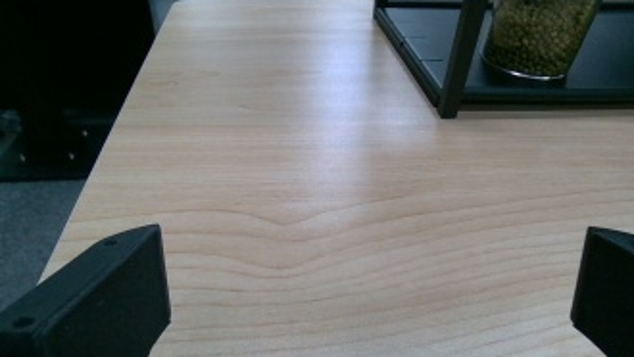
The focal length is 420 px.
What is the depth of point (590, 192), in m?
0.21
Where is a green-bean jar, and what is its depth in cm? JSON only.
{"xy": [544, 14], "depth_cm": 26.5}
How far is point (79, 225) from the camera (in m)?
0.18
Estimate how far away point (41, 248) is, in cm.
101.5
